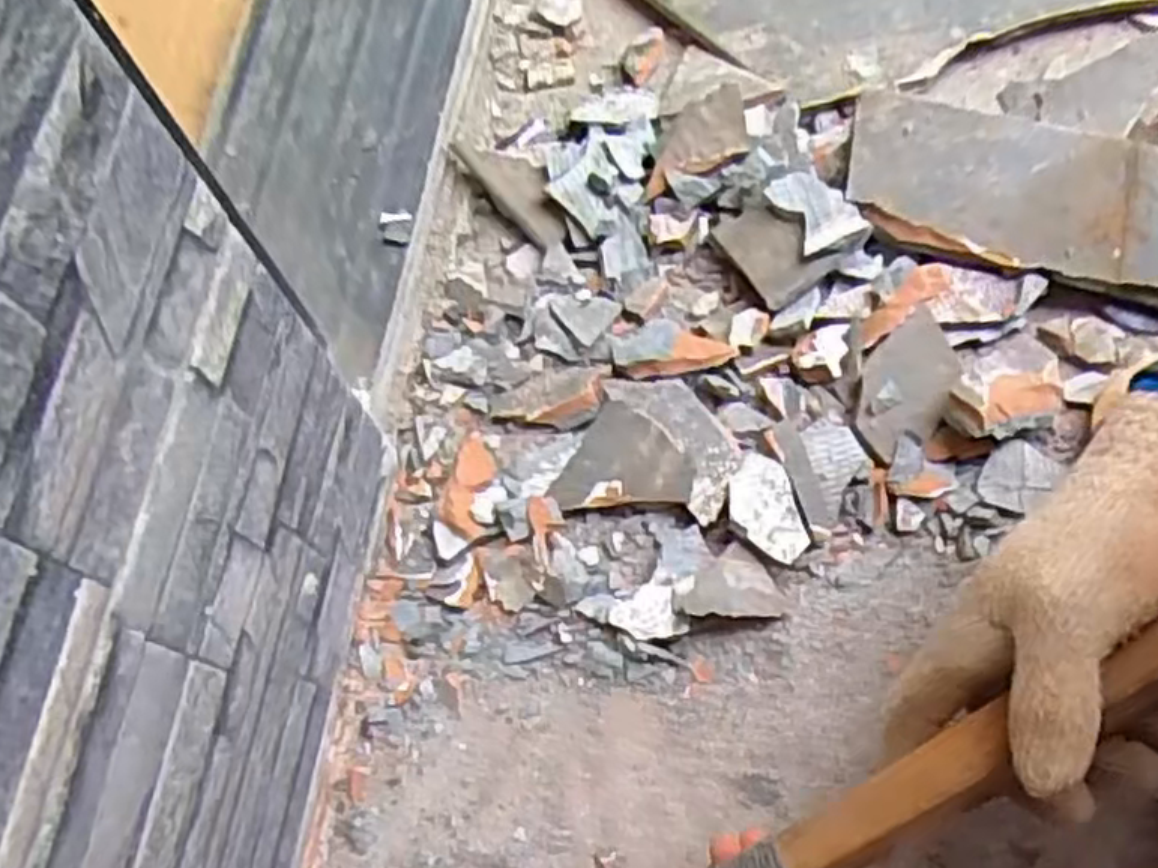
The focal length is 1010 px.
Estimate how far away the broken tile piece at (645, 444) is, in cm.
51.2
